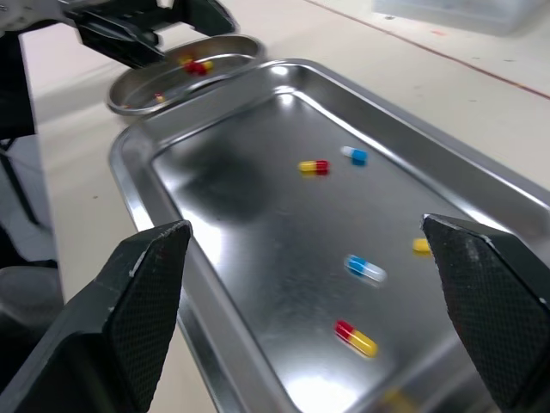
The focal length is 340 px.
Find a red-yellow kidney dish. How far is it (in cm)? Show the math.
Location: (130, 94)
Edges: (109, 106), (255, 38)
Apparent span = √((255 − 109)² + (106 − 38)²) = 161 px
Real span ≈ 17.7 cm
Depth = focal length × real span / apparent span = 340 × 17.7 / 161 = 37.4 cm
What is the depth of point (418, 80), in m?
0.316
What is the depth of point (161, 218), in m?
0.238
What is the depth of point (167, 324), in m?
0.080
